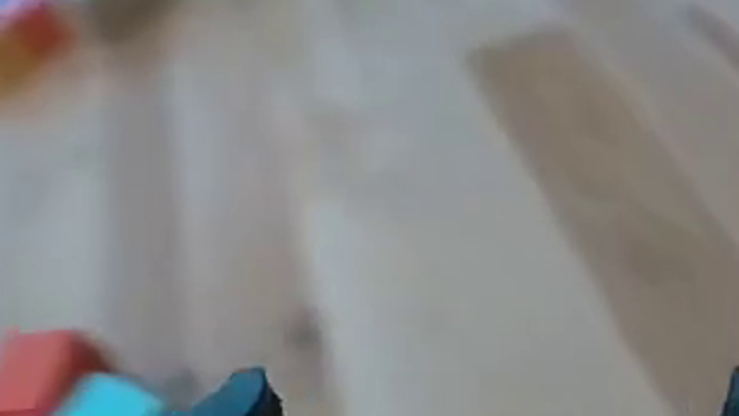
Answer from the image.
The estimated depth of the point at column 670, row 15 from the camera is 33.0 cm.
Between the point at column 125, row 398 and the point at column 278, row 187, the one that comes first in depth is the point at column 125, row 398.
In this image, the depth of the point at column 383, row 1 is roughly 40.7 cm.
